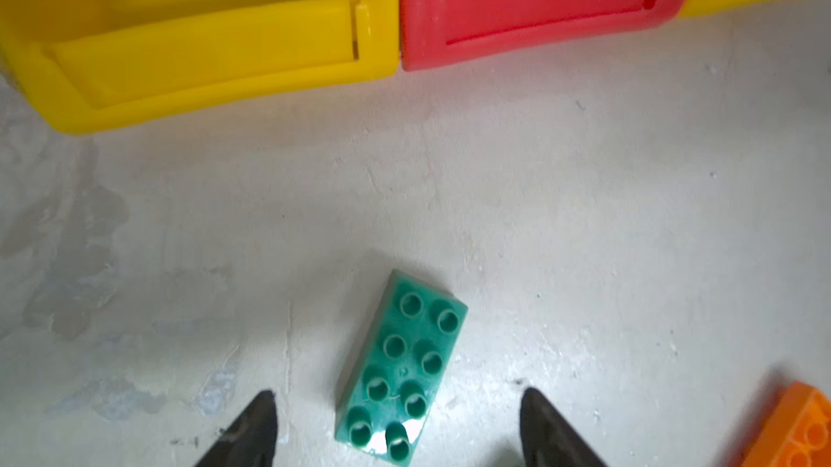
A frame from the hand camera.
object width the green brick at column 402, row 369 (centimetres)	3
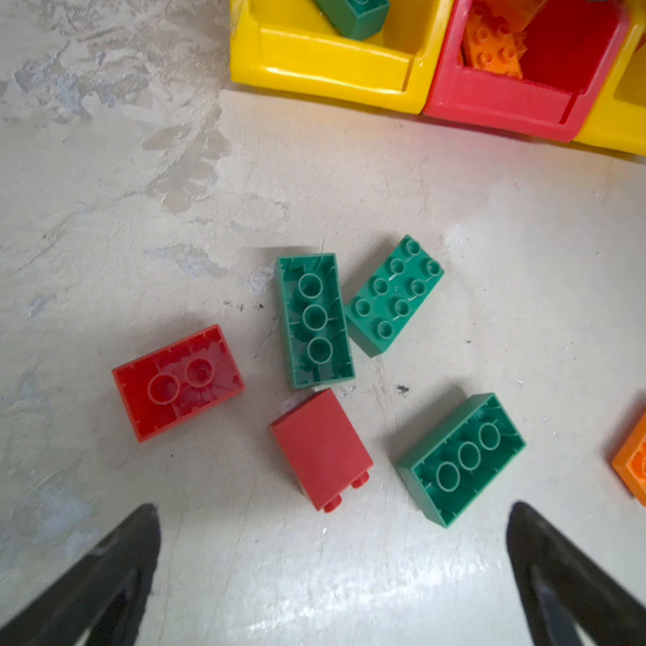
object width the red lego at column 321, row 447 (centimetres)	3
